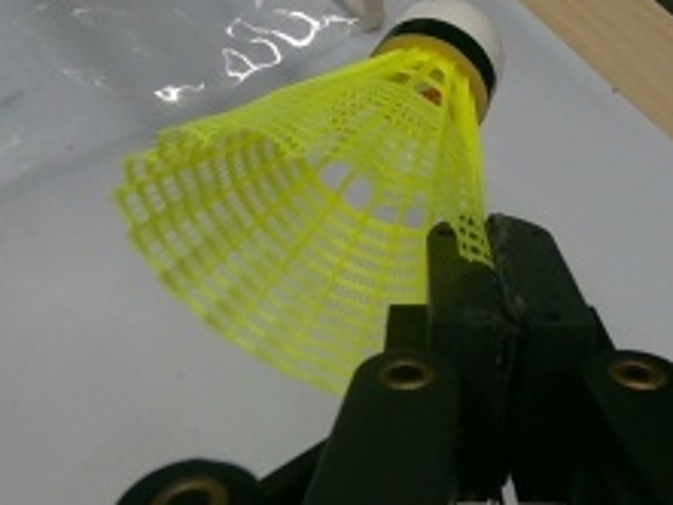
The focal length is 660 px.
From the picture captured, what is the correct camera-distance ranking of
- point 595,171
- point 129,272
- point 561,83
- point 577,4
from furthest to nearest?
point 577,4 > point 561,83 > point 595,171 > point 129,272

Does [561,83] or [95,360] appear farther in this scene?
[561,83]

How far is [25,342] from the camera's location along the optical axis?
0.240 metres

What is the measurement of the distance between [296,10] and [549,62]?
0.125 meters

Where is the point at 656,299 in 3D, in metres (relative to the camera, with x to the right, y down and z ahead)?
(0.131, 0.019, 0.255)

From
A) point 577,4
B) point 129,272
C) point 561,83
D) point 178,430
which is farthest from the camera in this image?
point 577,4

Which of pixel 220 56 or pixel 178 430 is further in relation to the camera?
pixel 220 56

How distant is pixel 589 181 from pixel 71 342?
0.214 meters

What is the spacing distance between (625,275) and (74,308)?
0.690 feet

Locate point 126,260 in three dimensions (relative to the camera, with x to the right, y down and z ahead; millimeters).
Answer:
(-75, 2, 255)

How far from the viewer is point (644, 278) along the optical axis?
0.853 ft

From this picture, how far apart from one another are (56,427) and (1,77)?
150 millimetres

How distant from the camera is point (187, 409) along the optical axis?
23.1 centimetres

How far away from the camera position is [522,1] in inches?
14.07

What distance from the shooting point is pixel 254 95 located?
0.958 ft

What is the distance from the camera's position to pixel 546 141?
28.9cm

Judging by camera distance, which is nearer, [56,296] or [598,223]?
[56,296]

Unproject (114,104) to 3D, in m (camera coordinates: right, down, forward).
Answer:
(-0.091, -0.062, 0.286)

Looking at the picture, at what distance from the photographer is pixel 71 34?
0.302m

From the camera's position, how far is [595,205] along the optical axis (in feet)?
0.901

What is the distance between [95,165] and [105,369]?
0.274ft

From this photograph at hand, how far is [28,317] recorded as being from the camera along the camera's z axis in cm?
24.3

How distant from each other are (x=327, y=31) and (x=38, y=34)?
124 mm
